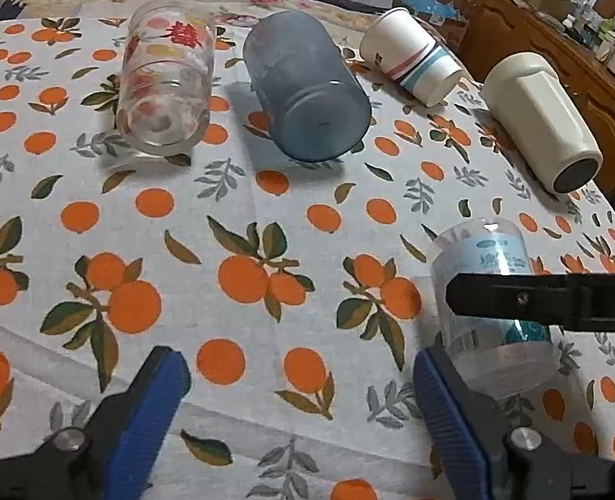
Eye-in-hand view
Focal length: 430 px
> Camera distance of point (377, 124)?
Looks like 33.4 centimeters.
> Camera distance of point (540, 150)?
Looks like 35.1 centimeters.
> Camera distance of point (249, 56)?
Looks like 27.7 centimeters.
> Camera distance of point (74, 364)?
Looks like 15.1 centimeters.
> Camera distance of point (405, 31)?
Looks like 35.3 centimeters.
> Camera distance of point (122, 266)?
Looks like 18.7 centimeters.
